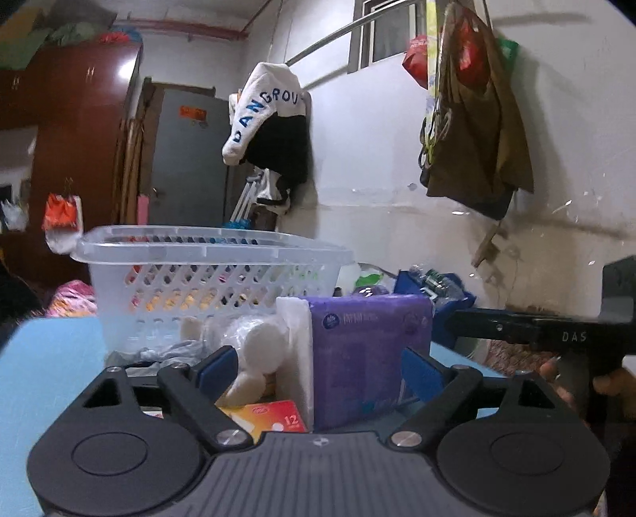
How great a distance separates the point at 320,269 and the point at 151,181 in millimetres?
2563

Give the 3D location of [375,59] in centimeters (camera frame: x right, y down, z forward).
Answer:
(28.7, -110.3, 114.2)

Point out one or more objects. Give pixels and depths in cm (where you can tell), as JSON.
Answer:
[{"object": "white perforated basket", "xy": [215, 286], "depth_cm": 24.9}, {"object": "blue table", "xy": [48, 358]}, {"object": "orange medicine box", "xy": [270, 416], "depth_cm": 17.6}, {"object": "purple tissue pack", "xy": [370, 350], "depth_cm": 21.2}]

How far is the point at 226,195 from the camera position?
8.835 feet

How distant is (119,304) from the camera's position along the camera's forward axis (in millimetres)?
210

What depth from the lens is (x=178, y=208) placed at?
2.436 metres

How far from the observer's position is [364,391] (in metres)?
0.211

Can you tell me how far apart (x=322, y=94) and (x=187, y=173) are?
1.600 m

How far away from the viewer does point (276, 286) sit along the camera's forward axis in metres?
0.285

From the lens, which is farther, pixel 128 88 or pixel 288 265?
pixel 128 88

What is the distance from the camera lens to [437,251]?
2.995ft

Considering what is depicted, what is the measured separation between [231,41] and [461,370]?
3629 mm

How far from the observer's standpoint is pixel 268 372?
7.93 inches

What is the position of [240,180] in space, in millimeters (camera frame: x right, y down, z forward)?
(-711, -937, 2542)

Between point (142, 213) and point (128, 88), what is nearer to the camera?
point (128, 88)

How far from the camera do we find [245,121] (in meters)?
1.182

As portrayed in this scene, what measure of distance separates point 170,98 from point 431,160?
2569 millimetres

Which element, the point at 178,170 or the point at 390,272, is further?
the point at 178,170
